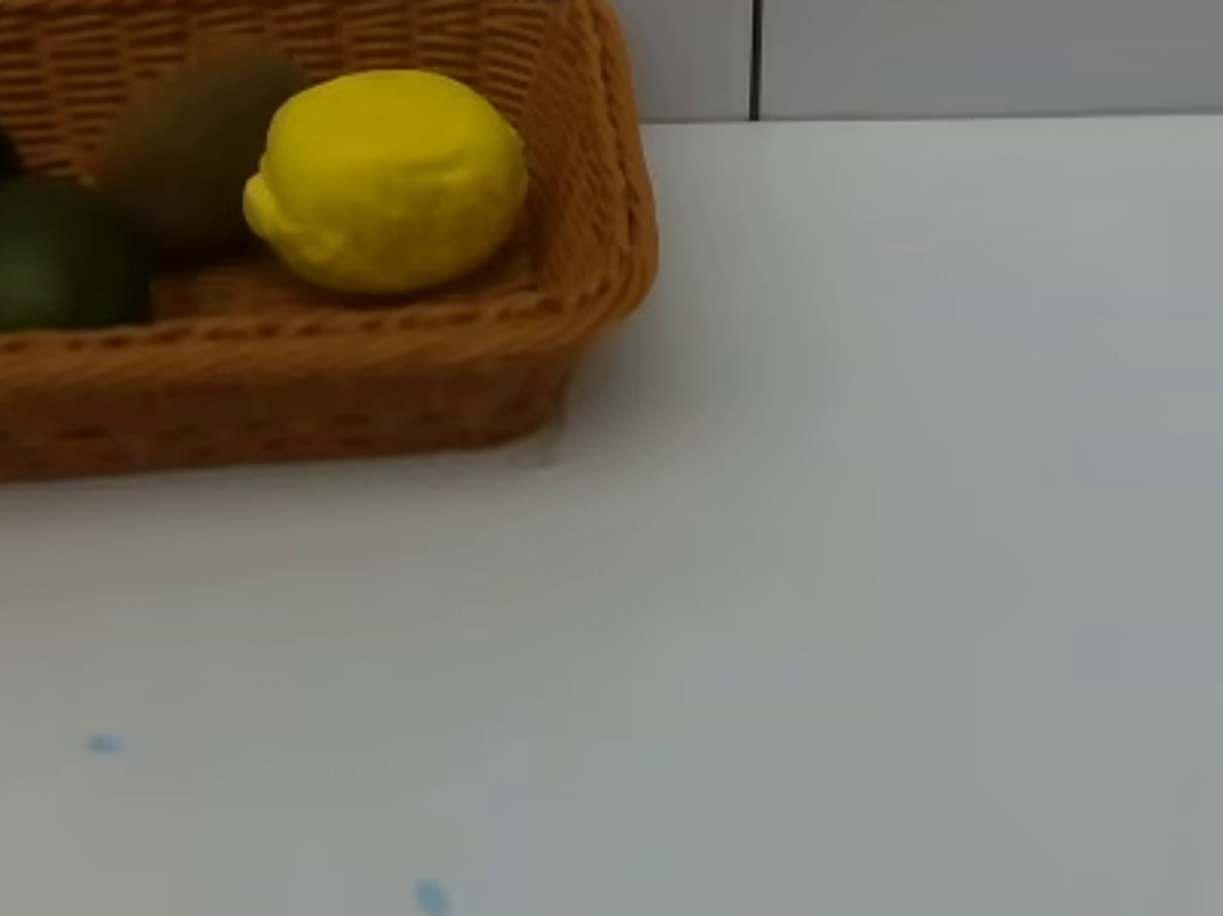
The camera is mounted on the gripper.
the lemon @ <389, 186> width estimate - 8.4 centimetres
